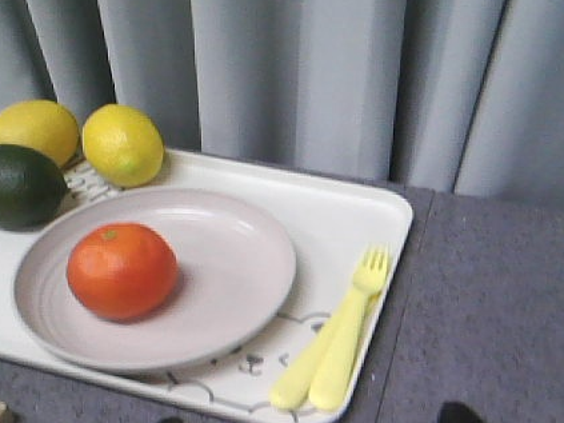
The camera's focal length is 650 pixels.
Looking at the orange @ (122, 267), how wide is it? -> Approximately 6.9 centimeters.
